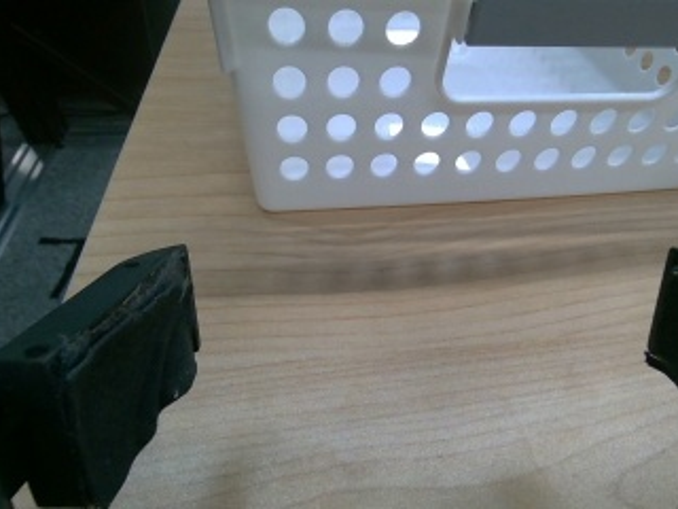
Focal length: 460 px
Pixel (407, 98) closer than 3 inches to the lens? no
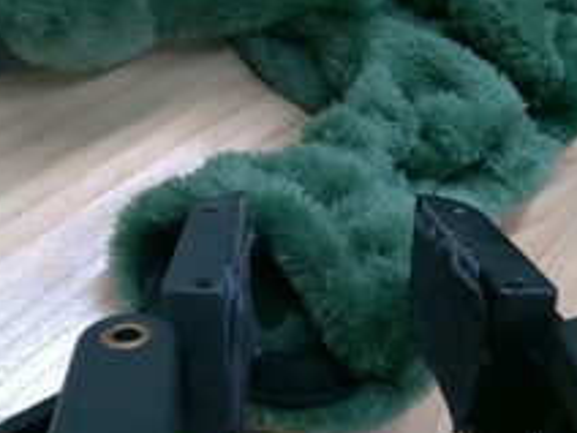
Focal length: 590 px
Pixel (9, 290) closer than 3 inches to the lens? no
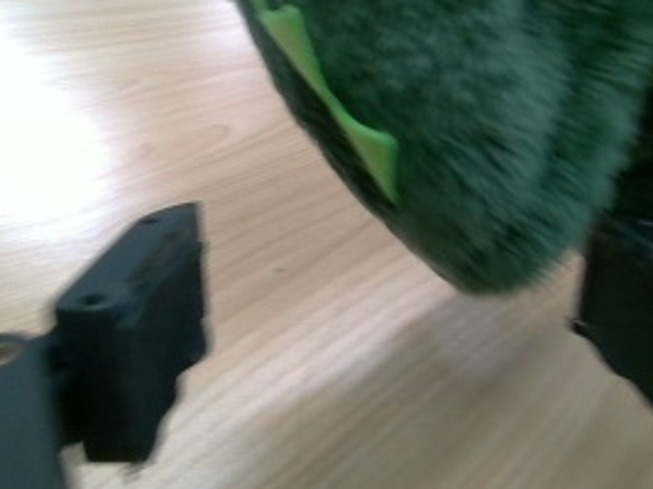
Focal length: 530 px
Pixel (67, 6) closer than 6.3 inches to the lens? no
